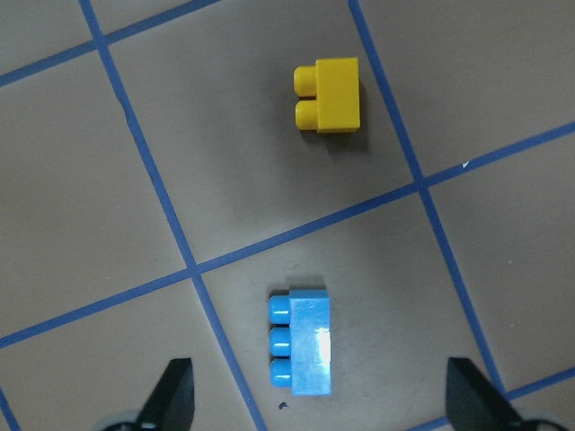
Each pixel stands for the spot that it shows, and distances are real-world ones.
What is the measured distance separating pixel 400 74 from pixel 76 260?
355 mm

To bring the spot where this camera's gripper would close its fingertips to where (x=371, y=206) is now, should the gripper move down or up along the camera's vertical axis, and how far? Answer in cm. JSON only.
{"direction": "up", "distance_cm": 6.8}

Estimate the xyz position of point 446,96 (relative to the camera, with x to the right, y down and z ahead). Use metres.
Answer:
(0.146, -0.113, 0.390)

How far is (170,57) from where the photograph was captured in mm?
384

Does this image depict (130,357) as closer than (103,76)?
No

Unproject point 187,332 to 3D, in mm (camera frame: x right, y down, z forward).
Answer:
(-101, 114, 410)

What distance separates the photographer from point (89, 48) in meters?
0.39

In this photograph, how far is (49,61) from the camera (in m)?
0.39

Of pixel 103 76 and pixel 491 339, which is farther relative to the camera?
pixel 491 339

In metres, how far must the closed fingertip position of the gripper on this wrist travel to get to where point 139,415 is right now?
0.07

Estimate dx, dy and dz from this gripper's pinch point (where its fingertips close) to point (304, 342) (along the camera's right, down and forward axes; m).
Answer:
(0.001, 0.060, 0.230)

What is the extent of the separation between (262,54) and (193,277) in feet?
0.72

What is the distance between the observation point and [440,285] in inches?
15.96

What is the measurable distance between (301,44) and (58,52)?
226 millimetres

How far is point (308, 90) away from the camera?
377 millimetres

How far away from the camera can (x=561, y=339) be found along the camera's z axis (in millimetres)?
417

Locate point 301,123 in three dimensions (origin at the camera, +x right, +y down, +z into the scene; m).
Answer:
(0.011, -0.086, 0.381)

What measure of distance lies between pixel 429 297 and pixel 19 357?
1.347 ft

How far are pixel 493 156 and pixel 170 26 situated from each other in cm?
32.6

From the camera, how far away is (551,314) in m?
0.41

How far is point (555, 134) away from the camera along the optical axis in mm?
395

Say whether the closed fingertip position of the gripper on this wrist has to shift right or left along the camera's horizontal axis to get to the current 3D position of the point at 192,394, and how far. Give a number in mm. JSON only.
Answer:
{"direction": "left", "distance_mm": 46}

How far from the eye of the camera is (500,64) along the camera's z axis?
38.8cm

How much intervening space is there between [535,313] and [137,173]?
1.346ft
